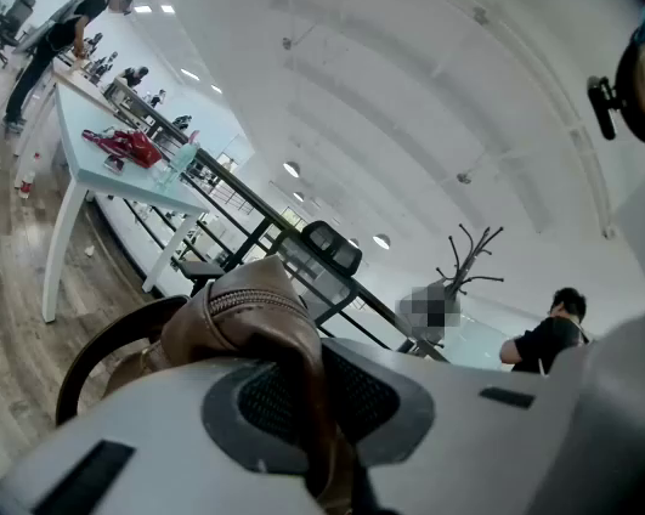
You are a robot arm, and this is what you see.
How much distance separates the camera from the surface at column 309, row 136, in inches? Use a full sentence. The range from the camera to the surface at column 309, row 136 is 161.1 inches.
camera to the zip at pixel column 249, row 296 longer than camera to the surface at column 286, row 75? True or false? false
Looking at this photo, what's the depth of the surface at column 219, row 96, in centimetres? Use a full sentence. Seen from the camera, the surface at column 219, row 96 lies at a depth of 343.2 centimetres.
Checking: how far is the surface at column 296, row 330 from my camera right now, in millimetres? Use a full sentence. The distance from the camera to the surface at column 296, row 330 is 92 millimetres.
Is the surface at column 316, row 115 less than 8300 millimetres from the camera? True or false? true
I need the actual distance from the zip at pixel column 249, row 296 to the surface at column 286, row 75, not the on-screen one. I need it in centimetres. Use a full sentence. The real-world distance between the zip at pixel column 249, row 296 and the surface at column 286, row 75 is approximately 461.4 centimetres.
